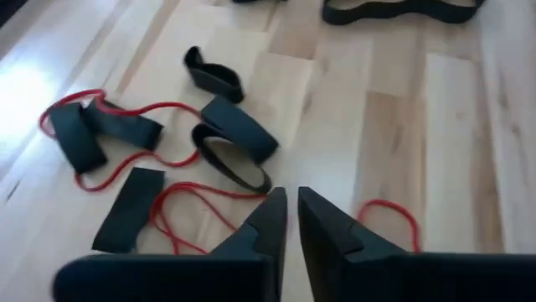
Does the mid-table group at column 226, row 143 appear on the left or right relative to the tool tip?
=> Left
How far ahead of the fingertips is the mid-table group at column 226, row 143, measured along the gripper's pointing direction, in mm?
=> Around 77 mm
